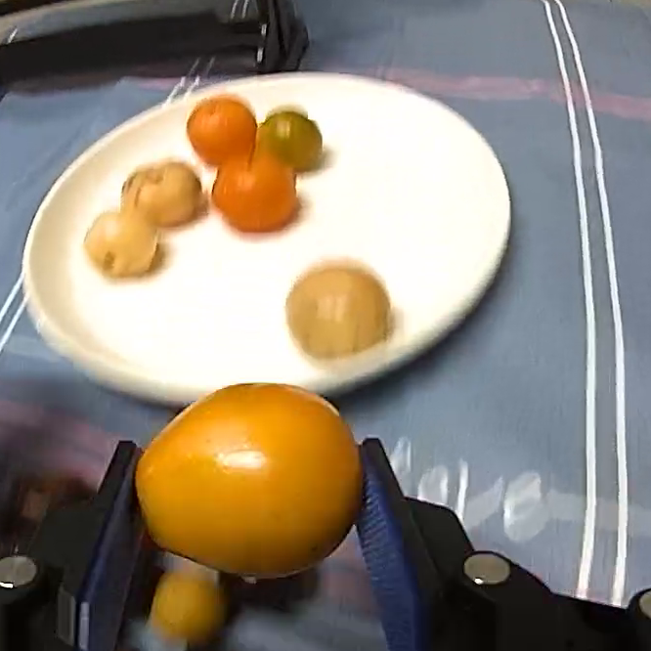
### What gripper opening do I need for the golden-brown fruit @ <247, 484>? Answer in metres. Round it.
0.04 m.

### The golden-brown fruit @ <247, 484> to the white oval plate @ <410, 196>, how far? Answer in metres. Round it.
0.25 m.

### Could you figure out which of the golden-brown fruit @ <247, 484> and the white oval plate is farther away?
The white oval plate.

